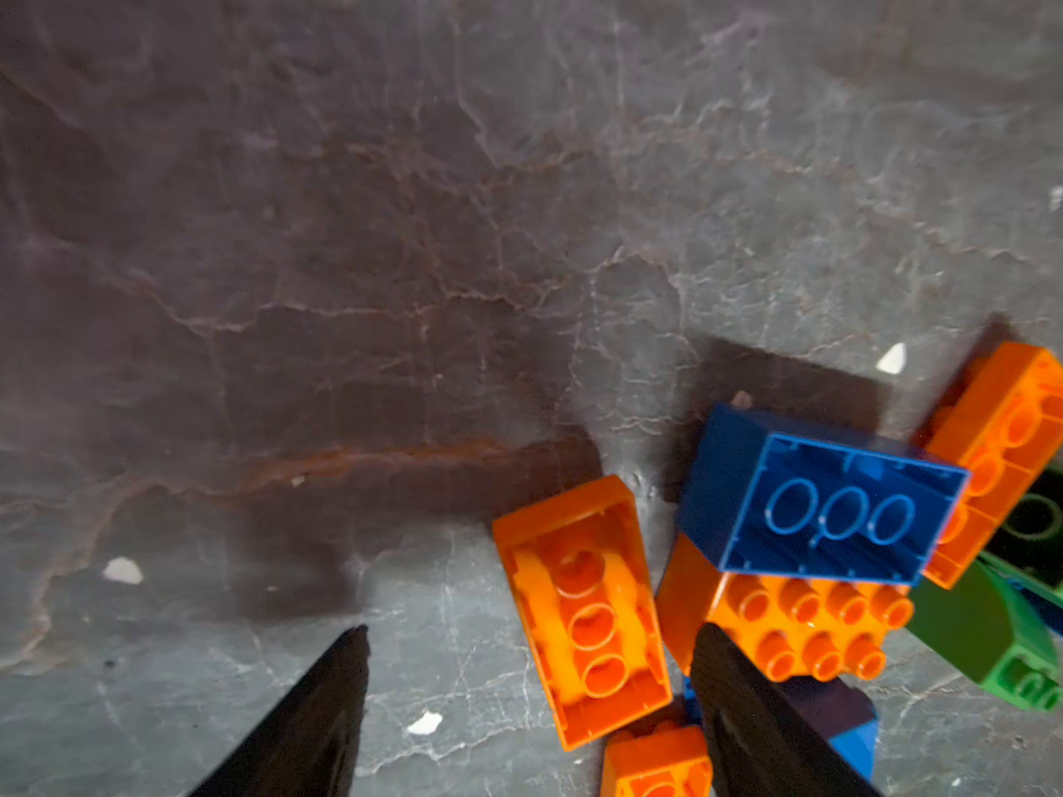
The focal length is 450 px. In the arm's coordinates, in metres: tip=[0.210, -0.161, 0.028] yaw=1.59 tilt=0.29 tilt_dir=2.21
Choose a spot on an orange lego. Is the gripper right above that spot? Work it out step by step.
Orange lego: pixel (568, 543)
Where the gripper would land: (518, 623)
Error right in the picture ≈ 0.012 m
Error up in the picture ≈ 0.017 m
Picture right, in the arm's axes = (cos(yaw), sin(yaw)) = (cos(1.59), sin(1.59)) = (-0.019, 1.000)
Picture up, in the arm's axes = (-sin(yaw), cos(yaw)) = (-1.000, -0.019)
Move = error right × picture right + error up × picture up = 0.012 × (-0.019, 1.000) + 0.017 × (-1.000, -0.019) = (-0.017, 0.012) m
New position = tip + move = (0.210, -0.161) + (-0.017, 0.012) = (0.193, -0.149) m
Distance to move = √((-0.017)² + 0.012²) = 0.021 m
Lined up (within 0.02 m)? 0.021 ≥ 0.02, so no
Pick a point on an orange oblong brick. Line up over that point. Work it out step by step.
Orange oblong brick: pixel (812, 626)
Where the gripper would land: (518, 623)
Error right in the picture ≈ 0.078 m
Error up in the picture ≈ -0.012 m
Picture right, in the arm's axes = (cos(yaw), sin(yaw)) = (cos(1.59), sin(1.59)) = (-0.019, 1.000)
Picture up, in the arm's axes = (-sin(yaw), cos(yaw)) = (-1.000, -0.019)
Move = error right × picture right + error up × picture up = 0.078 × (-0.019, 1.000) + (-0.012) × (-1.000, -0.019) = (0.011, 0.078) m
New position = tip + move = (0.210, -0.161) + (0.011, 0.078) = (0.221, -0.083) m
Distance to move = √(0.011² + 0.078²) = 0.079 m
Lined up before moving (within 0.02 m)? 0.079 ≥ 0.02, so no
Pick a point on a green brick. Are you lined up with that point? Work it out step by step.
Green brick: pixel (976, 621)
Where the gripper would land: (518, 623)
Error right in the picture ≈ 0.144 m
Error up in the picture ≈ -0.026 m
Picture right, in the arm's axes = (cos(yaw), sin(yaw)) = (cos(1.59), sin(1.59)) = (-0.019, 1.000)
Picture up, in the arm's axes = (-sin(yaw), cos(yaw)) = (-1.000, -0.019)
Move = error right × picture right + error up × picture up = 0.144 × (-0.019, 1.000) + (-0.026) × (-1.000, -0.019) = (0.023, 0.144) m
New position = tip + move = (0.210, -0.161) + (0.023, 0.144) = (0.233, -0.017) m
Distance to move = √(0.023² + 0.144²) = 0.146 m
Lined up (within 0.02 m)? 0.146 ≥ 0.02, so no
